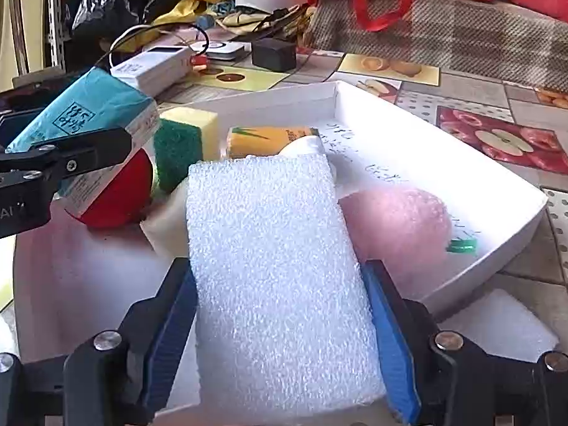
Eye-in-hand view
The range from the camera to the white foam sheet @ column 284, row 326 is 9.8 centimetres.
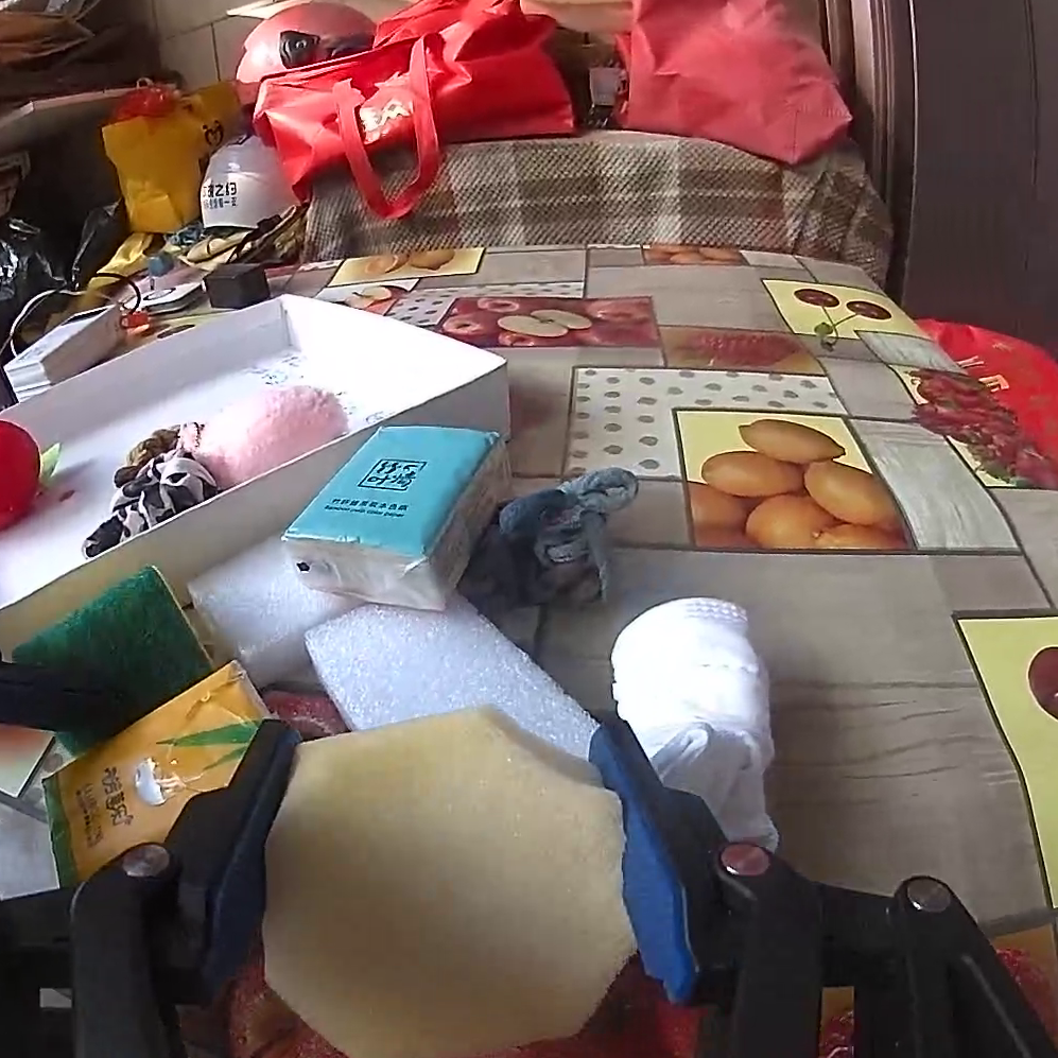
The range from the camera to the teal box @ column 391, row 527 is 19.2 centimetres.
